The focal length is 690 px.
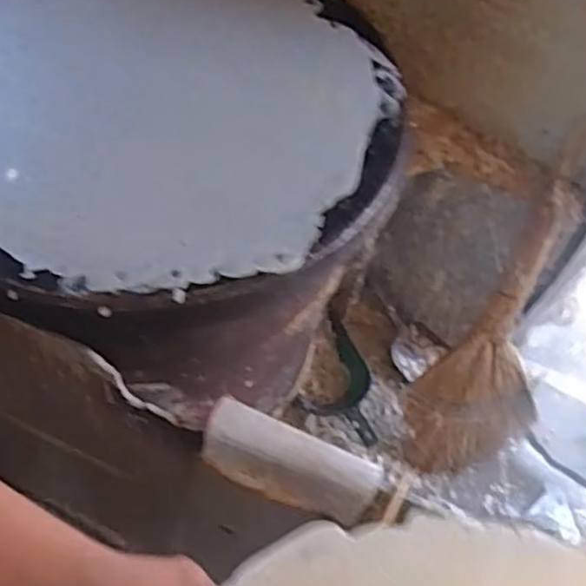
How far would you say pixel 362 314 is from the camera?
4.731 feet

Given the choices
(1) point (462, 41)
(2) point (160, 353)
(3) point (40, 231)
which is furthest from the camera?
(1) point (462, 41)

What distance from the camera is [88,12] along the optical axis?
2.690ft

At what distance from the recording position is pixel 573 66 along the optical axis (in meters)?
0.98

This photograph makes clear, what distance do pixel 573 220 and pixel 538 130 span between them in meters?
0.15

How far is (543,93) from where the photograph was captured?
3.370ft

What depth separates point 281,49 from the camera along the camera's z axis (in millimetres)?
810

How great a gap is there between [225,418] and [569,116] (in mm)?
682

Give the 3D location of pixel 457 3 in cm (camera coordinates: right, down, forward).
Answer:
(22.0, -39.7, 98.2)

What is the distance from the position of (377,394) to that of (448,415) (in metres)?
0.16

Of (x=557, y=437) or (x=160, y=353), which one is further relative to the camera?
(x=557, y=437)

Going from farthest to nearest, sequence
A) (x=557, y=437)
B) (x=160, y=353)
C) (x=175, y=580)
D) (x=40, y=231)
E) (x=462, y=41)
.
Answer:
1. (x=557, y=437)
2. (x=462, y=41)
3. (x=160, y=353)
4. (x=40, y=231)
5. (x=175, y=580)

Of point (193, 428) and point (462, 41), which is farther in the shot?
point (462, 41)

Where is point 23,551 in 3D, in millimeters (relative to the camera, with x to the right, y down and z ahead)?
(-157, 150, 384)

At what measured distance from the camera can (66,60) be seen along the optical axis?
30.32 inches

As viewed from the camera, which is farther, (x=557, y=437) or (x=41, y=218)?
(x=557, y=437)

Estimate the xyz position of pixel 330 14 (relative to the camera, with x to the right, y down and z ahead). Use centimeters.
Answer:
(4.3, -35.5, 88.6)

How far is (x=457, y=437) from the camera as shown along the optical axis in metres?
1.34

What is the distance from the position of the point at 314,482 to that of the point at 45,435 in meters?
0.43

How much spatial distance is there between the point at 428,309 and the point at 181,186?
2.743 feet

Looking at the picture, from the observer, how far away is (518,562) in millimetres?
469

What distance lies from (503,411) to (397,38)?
70.9cm

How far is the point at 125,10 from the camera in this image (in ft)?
2.73
